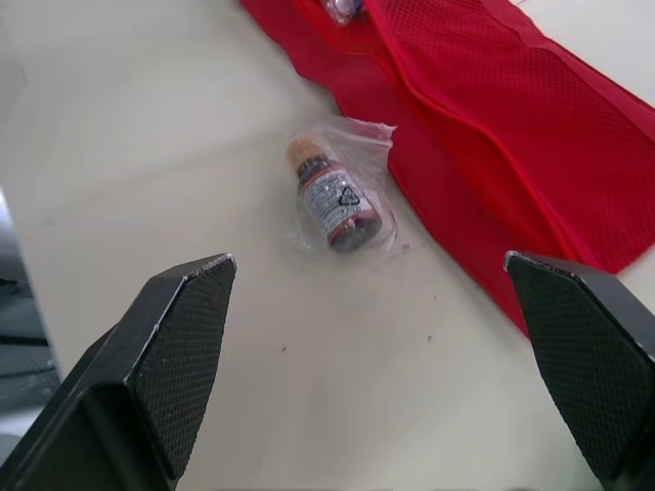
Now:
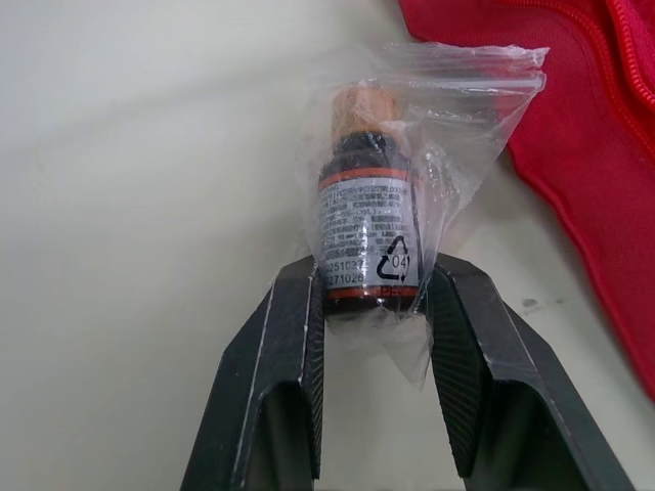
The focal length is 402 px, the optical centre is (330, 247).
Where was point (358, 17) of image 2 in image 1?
[283, 93]
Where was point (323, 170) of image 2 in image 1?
moved
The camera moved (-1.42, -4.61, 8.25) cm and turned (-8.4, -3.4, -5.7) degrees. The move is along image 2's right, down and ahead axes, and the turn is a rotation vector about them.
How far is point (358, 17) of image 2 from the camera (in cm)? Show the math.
In image 1: (283, 93)
Lens distortion: small
Without the rotation = (283, 93) rotated by (8.4, 3.4, 5.7) degrees = (324, 19)
Shift in x = 324 − 358 = -34 px
Pixels from centre = 324 − 330 = -6 px
Depth = (focal length × move right − pixels from centre × move ahead) ÷ shift = (402 × (-1.42) − (-6) × 8.25) ÷ (-34) = (-570.84 − (-49.5)) ÷ (-34) = -521.34 ÷ (-34) = 15.3 cm
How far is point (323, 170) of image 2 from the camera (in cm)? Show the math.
In image 1: it moved, so can't triangulate
Depth by eye ≈ 9.5 cm
